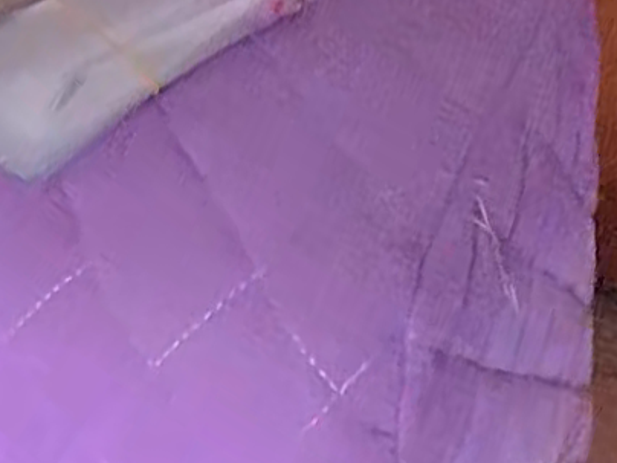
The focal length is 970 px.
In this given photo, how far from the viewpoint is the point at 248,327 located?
20.4 cm

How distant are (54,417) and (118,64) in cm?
9.8

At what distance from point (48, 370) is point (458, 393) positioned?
0.097 metres

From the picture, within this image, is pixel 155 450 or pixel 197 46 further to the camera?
pixel 197 46

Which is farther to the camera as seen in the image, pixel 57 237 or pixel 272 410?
pixel 57 237

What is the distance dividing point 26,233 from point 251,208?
0.193 ft

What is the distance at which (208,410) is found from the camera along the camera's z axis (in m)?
0.208

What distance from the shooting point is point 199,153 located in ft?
0.794

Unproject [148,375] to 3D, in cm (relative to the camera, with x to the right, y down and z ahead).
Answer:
(-3.5, 3.1, 21.4)

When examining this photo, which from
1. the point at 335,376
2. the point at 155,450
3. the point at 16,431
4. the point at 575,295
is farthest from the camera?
the point at 575,295

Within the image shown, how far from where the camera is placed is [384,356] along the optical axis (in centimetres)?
19.9

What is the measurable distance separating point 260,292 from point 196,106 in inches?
2.71

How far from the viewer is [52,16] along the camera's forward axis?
285mm

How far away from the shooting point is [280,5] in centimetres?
27.9

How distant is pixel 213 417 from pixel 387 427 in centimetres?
3.7

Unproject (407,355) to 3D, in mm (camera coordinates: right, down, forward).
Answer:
(21, 26, 203)

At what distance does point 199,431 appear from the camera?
211mm

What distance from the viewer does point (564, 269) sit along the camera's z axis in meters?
0.310

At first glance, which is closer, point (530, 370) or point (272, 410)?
point (272, 410)

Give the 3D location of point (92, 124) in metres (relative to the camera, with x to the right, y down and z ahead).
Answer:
(-0.058, -0.029, 0.258)

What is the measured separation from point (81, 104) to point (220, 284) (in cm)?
8.2

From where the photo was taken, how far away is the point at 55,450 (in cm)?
23.7

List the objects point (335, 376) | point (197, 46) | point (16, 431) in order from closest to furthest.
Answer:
point (335, 376) → point (16, 431) → point (197, 46)
